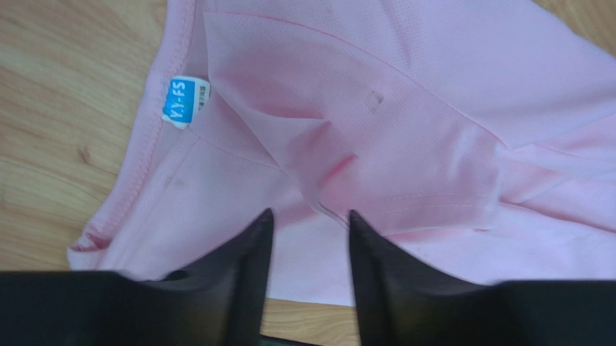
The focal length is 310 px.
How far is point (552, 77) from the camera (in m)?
0.19
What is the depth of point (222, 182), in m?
0.18
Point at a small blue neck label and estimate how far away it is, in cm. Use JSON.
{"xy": [189, 88], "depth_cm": 15.4}
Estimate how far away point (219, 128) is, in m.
0.17
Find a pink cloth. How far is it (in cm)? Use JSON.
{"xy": [416, 112], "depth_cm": 18.5}
